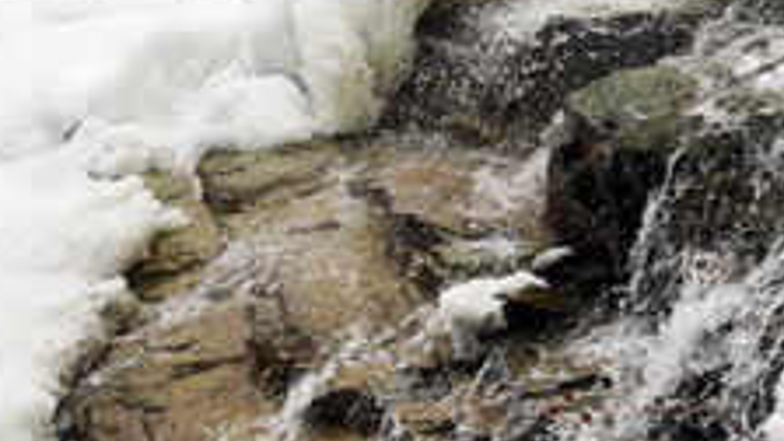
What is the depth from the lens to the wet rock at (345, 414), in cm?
426.2
